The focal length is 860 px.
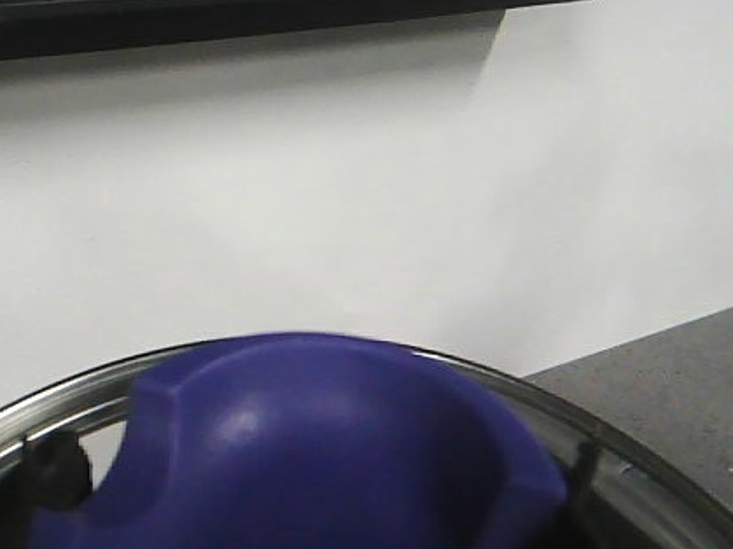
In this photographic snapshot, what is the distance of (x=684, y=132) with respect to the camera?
2.192 feet

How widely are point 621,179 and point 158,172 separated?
0.361 metres

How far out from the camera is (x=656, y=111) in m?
0.642

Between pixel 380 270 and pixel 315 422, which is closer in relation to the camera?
pixel 315 422

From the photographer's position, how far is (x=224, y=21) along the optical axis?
366mm

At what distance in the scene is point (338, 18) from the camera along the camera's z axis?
0.400 meters

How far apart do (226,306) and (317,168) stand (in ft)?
0.323

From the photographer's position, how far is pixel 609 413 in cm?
65.5

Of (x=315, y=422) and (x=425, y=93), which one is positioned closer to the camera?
(x=315, y=422)

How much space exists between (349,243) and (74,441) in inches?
16.90

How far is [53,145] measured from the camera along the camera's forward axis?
1.357ft

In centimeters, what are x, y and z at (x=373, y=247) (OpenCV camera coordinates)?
(0.4, -1.7, 55.3)

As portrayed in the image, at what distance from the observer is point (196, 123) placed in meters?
0.450

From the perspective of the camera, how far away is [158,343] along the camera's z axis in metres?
0.495

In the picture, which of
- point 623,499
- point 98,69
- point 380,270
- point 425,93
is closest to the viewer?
point 623,499

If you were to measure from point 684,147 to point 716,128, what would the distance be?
0.110 ft

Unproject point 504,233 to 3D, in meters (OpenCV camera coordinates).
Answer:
(0.096, -0.029, 0.612)

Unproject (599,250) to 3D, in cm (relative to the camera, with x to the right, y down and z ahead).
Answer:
(17.6, -1.8, 67.5)

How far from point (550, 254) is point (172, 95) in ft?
1.061

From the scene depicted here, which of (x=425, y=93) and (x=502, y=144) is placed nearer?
(x=425, y=93)

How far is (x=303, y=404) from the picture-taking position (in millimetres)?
113

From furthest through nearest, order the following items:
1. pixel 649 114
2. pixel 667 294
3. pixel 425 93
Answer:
1. pixel 667 294
2. pixel 649 114
3. pixel 425 93

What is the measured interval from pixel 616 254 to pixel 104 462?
1.914 feet
